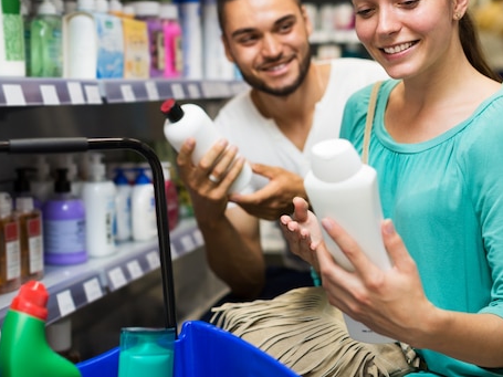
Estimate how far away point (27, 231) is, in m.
1.771
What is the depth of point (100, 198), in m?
2.041
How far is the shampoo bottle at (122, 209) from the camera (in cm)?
227.3
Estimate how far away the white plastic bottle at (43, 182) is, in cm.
204.7
